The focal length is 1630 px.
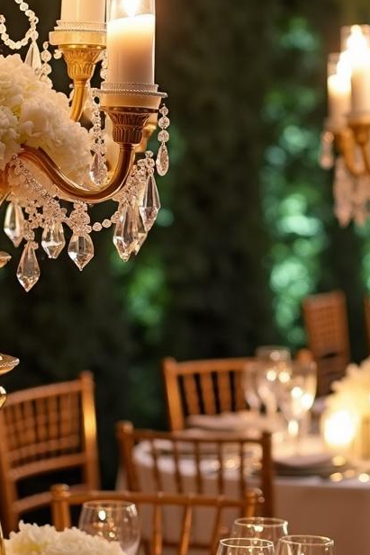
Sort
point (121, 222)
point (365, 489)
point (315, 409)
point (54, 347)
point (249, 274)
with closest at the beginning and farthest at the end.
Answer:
1. point (121, 222)
2. point (365, 489)
3. point (315, 409)
4. point (54, 347)
5. point (249, 274)

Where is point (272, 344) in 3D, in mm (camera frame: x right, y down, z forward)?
(405, 313, 7574)

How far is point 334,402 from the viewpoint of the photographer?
4612mm

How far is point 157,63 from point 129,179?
4.37 meters

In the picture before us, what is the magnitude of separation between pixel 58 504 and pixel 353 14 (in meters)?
4.78

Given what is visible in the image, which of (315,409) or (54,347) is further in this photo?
(54,347)

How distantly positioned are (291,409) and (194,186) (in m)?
2.83

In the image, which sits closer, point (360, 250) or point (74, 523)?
point (74, 523)

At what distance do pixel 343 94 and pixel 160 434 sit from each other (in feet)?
4.34

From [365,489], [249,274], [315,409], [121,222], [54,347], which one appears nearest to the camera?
[121,222]

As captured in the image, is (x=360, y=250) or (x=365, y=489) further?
(x=360, y=250)

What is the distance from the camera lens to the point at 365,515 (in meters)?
4.13

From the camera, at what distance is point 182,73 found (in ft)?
22.8

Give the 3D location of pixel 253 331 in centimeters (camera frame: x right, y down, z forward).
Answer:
(31, 25, 750)

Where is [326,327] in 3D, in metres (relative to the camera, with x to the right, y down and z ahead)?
(0.63, 0.22, 7.24)

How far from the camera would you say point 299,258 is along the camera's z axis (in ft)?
27.5

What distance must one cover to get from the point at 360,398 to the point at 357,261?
13.7ft

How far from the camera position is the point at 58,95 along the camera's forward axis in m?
2.40

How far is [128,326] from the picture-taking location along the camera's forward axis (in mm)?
6591

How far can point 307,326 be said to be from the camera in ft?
23.0

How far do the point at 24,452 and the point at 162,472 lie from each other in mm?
404

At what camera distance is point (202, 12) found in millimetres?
7067

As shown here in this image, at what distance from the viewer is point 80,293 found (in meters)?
6.22
